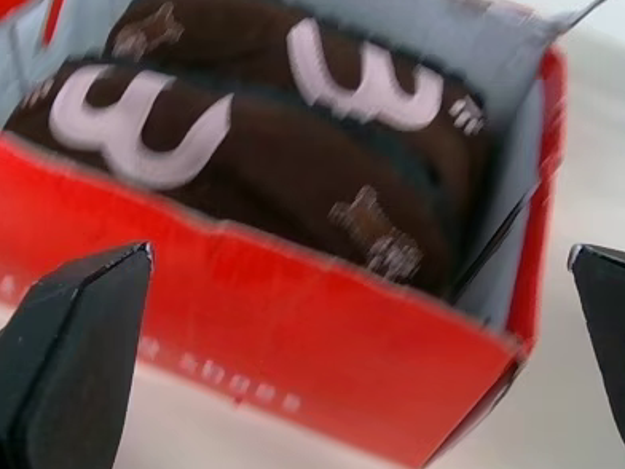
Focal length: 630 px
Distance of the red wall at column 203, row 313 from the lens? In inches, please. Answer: 7.1
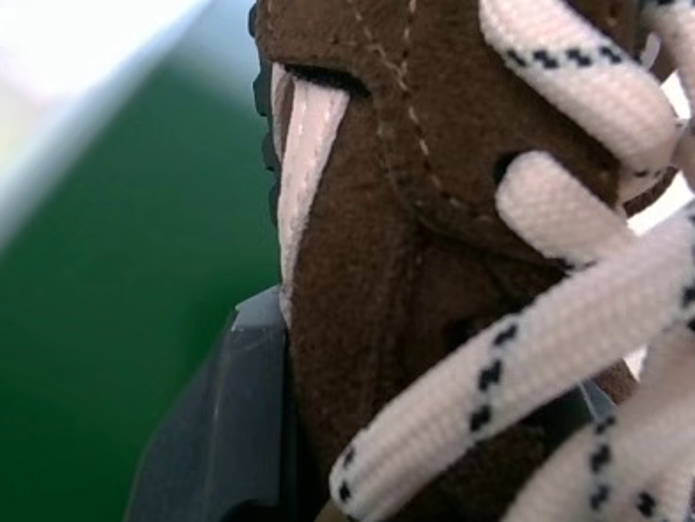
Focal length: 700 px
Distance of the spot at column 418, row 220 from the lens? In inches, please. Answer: 2.5
